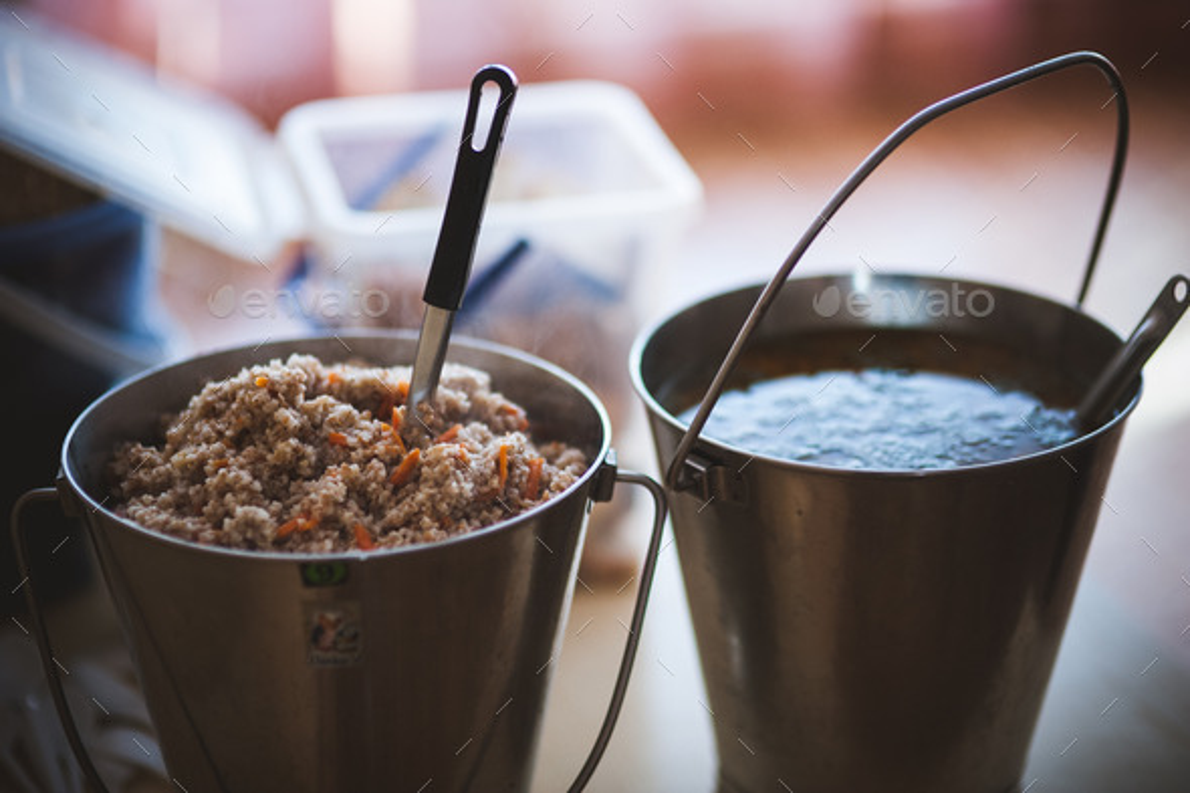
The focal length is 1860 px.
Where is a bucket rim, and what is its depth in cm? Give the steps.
Position in the image: (337, 555)
Edges: (59, 471), (608, 434)
Apparent size = √((608 − 59)² + (471 − 434)²) = 550 px
Real size ≈ 26.9 cm
Depth = focal length × real size / apparent size = 1860 × 26.9 / 550 = 91.0 cm
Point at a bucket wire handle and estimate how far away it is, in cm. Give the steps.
Position in the image: (864, 174)
Edges: (666, 473), (1110, 65)
Apparent size = √((1110 − 666)² + (473 − 65)²) = 603 px
Real size ≈ 30.1 cm
Depth = focal length × real size / apparent size = 1860 × 30.1 / 603 = 92.8 cm
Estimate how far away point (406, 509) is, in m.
0.935
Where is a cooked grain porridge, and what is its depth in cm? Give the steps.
Position in the image: (337, 461)
Edges: (111, 469), (579, 452)
Apparent size = √((579 − 111)² + (469 − 452)²) = 468 px
Real size ≈ 24.2 cm
Depth = focal length × real size / apparent size = 1860 × 24.2 / 468 = 96.2 cm
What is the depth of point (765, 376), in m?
1.144
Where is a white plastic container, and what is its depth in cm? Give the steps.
Position in the image: (537, 182)
Edges: (299, 174), (698, 186)
Apparent size = √((698 − 299)² + (186 − 174)²) = 399 px
Real size ≈ 29.7 cm
Depth = focal length × real size / apparent size = 1860 × 29.7 / 399 = 138.5 cm
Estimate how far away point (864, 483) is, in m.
0.957
